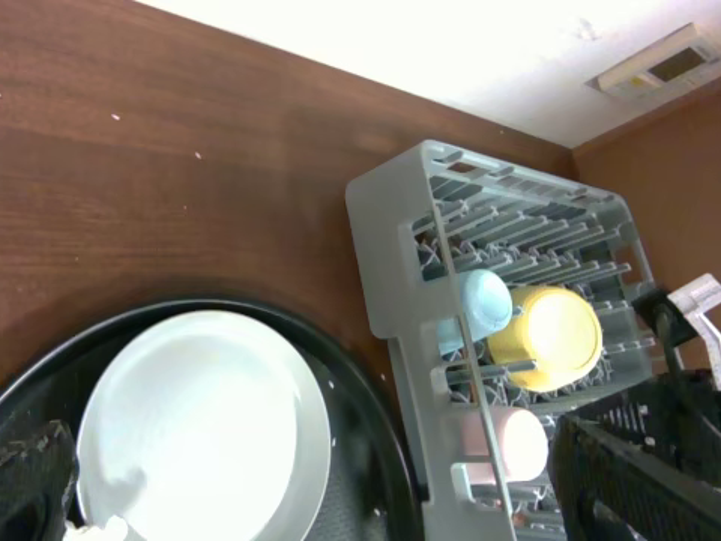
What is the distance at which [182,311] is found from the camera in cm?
34.2

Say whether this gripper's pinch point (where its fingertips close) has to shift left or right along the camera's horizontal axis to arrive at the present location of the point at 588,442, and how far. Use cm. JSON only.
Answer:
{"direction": "right", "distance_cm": 4.9}

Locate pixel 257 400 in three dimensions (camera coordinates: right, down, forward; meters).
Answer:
(-0.081, 0.101, 0.373)

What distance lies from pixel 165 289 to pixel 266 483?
0.164 meters

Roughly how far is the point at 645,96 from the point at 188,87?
2.407 ft

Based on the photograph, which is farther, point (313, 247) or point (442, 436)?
point (313, 247)

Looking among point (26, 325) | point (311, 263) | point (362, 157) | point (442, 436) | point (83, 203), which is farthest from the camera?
point (362, 157)

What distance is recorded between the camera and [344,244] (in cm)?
49.9

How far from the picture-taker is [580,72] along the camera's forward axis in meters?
0.716

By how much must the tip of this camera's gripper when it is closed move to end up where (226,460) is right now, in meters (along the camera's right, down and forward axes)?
(-0.087, 0.103, 0.248)

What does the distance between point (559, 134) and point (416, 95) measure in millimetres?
360

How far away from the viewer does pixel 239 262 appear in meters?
0.407

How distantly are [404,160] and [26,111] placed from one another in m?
0.312

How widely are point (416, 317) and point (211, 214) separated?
203 millimetres

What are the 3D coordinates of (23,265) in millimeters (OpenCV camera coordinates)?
(-218, -4, 295)

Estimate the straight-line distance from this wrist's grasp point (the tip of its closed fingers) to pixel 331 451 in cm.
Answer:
33.5

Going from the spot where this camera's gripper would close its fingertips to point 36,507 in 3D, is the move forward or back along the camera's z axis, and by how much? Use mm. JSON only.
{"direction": "back", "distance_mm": 17}

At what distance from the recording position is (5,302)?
283 millimetres

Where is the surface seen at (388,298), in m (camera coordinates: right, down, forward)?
(0.025, 0.026, 0.470)

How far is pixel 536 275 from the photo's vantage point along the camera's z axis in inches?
25.25

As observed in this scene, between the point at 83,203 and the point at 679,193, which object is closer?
the point at 83,203

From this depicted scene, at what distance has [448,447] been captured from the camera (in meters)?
0.421

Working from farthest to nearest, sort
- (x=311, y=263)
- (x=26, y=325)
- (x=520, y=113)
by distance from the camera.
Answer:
(x=520, y=113), (x=311, y=263), (x=26, y=325)

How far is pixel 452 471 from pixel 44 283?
1.134 feet

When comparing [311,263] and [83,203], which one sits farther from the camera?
[311,263]

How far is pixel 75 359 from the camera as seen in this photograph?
0.966 feet

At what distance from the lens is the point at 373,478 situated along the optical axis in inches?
16.88
